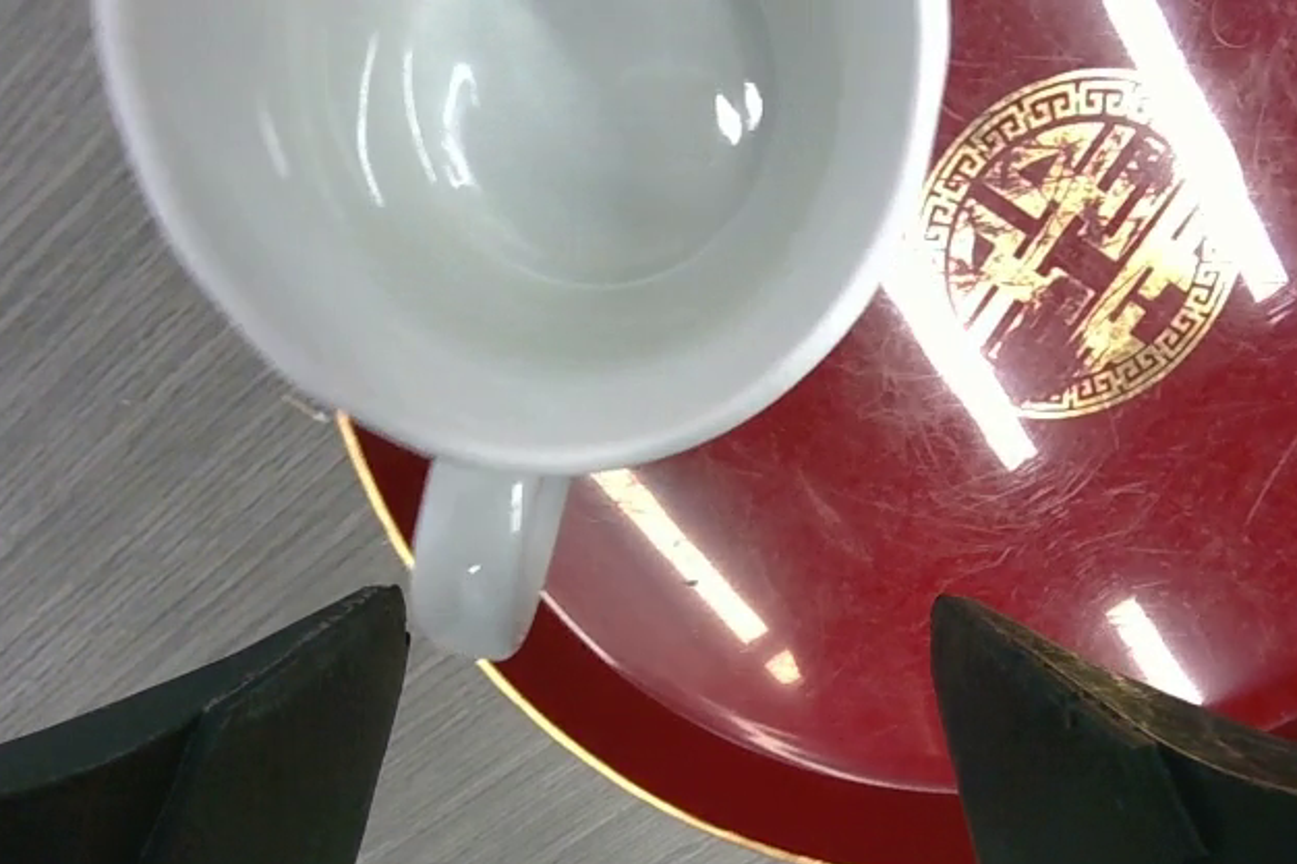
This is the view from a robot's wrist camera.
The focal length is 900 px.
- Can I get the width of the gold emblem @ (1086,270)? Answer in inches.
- It measures about 2.0 in.
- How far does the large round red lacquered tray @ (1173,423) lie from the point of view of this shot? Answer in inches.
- Roughly 7.9 in from the viewpoint.
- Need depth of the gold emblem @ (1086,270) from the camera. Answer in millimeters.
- Its depth is about 187 mm.
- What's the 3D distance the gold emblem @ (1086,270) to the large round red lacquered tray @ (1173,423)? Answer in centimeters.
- Approximately 4.2 cm.
